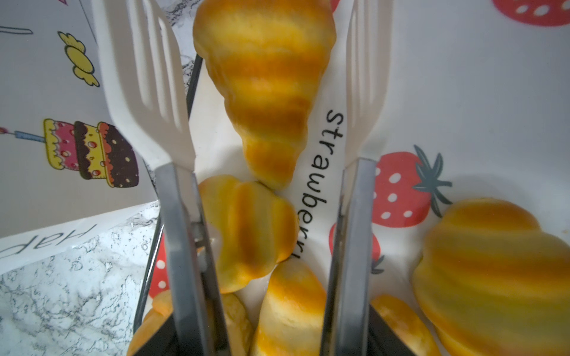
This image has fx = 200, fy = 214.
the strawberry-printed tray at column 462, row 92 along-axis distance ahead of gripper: 2.5 in.
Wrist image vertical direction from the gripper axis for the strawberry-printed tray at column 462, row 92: Up.
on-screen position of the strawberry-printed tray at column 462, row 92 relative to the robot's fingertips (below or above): Above.
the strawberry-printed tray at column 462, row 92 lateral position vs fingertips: Right by 4.5 in.
